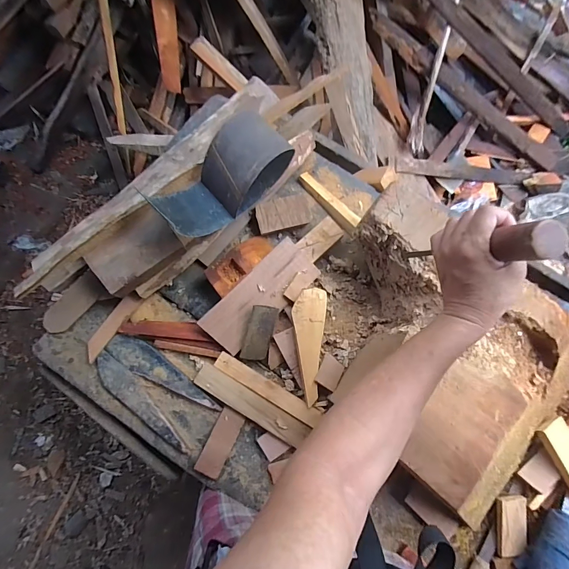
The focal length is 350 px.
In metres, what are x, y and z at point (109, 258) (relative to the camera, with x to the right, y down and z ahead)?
(-0.282, -0.042, 0.559)

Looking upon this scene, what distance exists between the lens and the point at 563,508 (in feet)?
1.820

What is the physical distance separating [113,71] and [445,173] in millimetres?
1125

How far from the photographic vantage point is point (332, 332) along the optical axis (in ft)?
2.084

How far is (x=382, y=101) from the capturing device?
45.59 inches

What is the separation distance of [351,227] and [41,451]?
3.905 ft

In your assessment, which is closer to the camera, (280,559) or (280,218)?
(280,559)

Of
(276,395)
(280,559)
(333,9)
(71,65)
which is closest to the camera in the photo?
(280,559)

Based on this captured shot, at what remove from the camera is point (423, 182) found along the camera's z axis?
123.4 centimetres

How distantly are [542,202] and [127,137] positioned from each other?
1.445 meters

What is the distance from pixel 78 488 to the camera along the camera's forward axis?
3.627 ft

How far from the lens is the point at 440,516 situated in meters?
0.577

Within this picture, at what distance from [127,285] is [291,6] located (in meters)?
1.265

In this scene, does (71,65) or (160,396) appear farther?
(71,65)

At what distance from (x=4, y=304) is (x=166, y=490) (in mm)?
790

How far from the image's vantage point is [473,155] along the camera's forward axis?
1301 millimetres

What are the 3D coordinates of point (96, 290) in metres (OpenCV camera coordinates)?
(-0.334, 0.010, 0.615)

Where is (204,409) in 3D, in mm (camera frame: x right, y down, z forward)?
(-139, 217, 602)

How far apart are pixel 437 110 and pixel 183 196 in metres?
1.158

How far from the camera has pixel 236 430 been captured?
1.944ft

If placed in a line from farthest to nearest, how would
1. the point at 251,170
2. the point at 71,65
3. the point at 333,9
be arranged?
the point at 71,65 > the point at 333,9 > the point at 251,170

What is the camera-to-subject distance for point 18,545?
42.25 inches

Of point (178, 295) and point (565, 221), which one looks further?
point (565, 221)
